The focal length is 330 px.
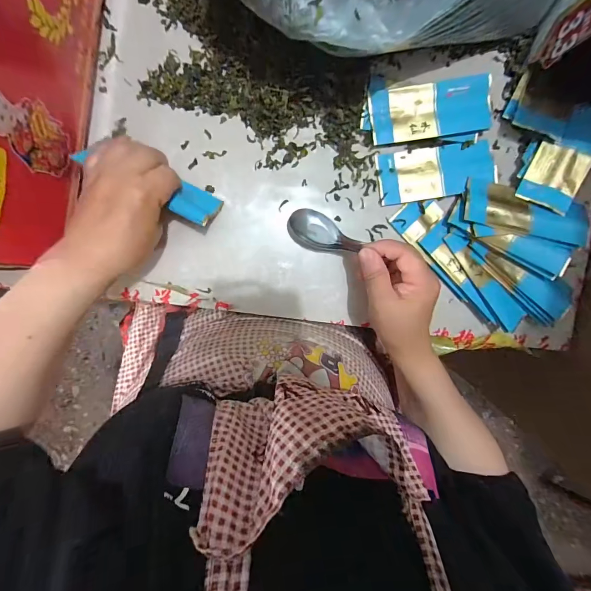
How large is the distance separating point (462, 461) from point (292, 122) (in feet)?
1.243

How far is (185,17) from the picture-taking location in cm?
32.4

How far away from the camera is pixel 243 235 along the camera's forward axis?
0.351 metres

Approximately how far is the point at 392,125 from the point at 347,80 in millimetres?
64

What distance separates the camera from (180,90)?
1.080 ft

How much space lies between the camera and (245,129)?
34.1 centimetres

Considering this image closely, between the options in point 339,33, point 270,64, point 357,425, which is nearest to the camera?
point 357,425

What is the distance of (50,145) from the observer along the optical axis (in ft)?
0.890

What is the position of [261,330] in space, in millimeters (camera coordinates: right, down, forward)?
(-35, 36, 342)

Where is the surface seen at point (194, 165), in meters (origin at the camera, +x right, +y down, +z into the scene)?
(-0.103, -0.133, 0.340)

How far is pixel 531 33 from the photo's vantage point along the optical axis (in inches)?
13.74

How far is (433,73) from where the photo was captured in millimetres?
348

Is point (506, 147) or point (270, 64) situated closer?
point (270, 64)

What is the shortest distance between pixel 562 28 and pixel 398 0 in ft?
0.594

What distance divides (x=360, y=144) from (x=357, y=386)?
0.253 m

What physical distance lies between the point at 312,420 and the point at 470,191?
0.977 ft

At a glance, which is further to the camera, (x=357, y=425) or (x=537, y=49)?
(x=537, y=49)

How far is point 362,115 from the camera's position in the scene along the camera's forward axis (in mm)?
347

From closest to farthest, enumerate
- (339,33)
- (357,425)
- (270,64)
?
(357,425) → (339,33) → (270,64)

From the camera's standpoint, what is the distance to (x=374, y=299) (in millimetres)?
310

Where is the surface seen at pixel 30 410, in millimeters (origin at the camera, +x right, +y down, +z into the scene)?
(-213, 92, 266)

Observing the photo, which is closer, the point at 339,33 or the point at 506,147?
the point at 339,33

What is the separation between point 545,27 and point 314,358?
1.355 feet
